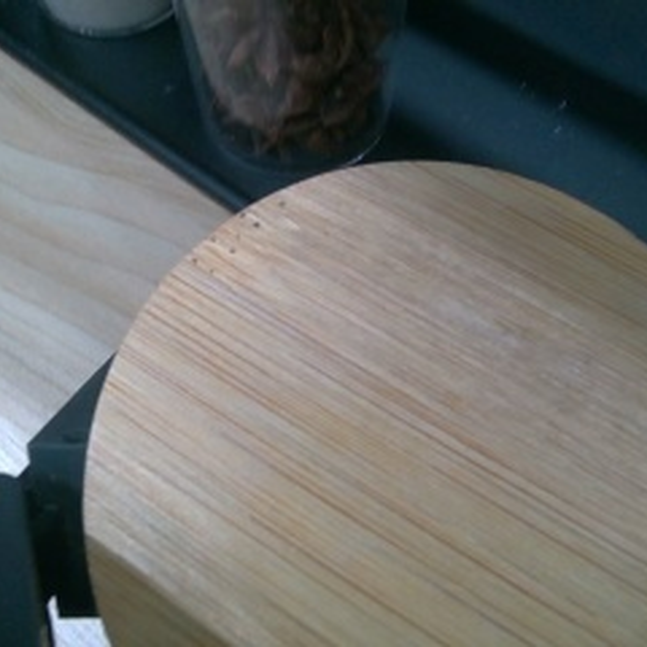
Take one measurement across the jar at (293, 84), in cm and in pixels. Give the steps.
True span ≈ 5.8 cm
Edges: (195, 84), (389, 84)
Span in the image = 389 - 195 = 194 px
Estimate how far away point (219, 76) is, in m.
0.17
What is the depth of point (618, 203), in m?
0.19
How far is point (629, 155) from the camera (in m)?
0.20
